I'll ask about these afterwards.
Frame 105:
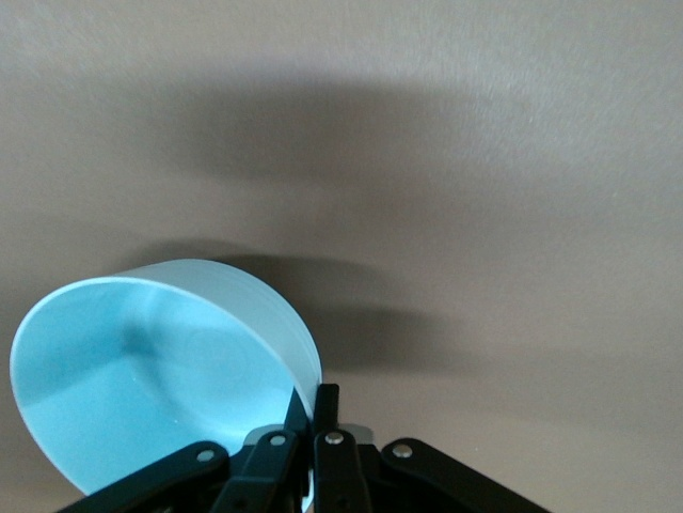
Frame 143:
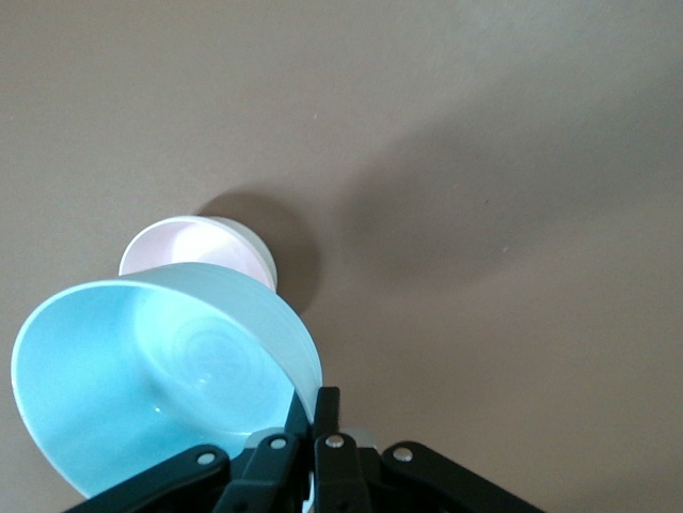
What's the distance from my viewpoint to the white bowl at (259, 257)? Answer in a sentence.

The camera sees the white bowl at (259, 257) at a depth of 30.2 cm.

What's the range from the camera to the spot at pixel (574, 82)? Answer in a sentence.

The camera sees the spot at pixel (574, 82) at a depth of 27.3 cm.

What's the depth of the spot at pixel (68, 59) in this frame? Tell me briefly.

The spot at pixel (68, 59) sits 30.9 cm from the camera.

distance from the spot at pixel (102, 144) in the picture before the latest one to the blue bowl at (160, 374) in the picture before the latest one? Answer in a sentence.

A string stretched from the spot at pixel (102, 144) in the picture before the latest one to the blue bowl at (160, 374) in the picture before the latest one would measure 10.4 cm.

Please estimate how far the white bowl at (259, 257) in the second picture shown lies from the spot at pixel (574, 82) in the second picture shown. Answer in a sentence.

The distance separating the white bowl at (259, 257) in the second picture shown and the spot at pixel (574, 82) in the second picture shown is roughly 24.7 cm.

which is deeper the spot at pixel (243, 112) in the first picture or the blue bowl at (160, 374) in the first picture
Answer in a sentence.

Of the spot at pixel (243, 112) in the first picture and the blue bowl at (160, 374) in the first picture, the one with the larger depth is the blue bowl at (160, 374) in the first picture.

